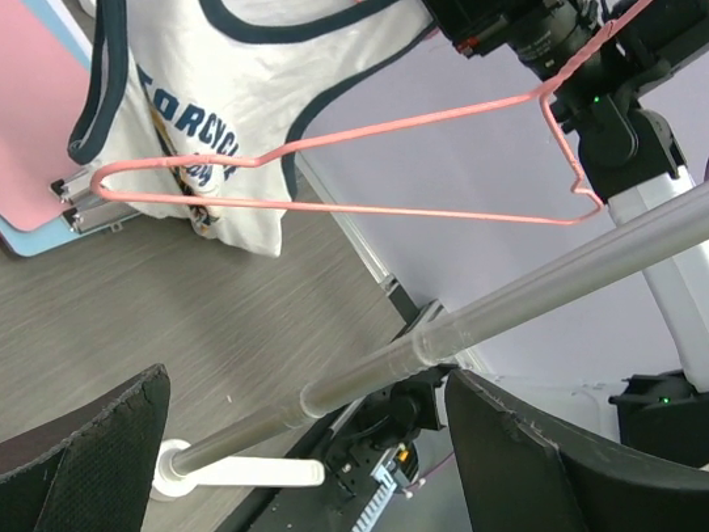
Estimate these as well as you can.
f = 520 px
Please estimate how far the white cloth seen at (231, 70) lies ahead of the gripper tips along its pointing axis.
35.2 centimeters
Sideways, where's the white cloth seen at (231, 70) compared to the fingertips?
7.2 centimeters left
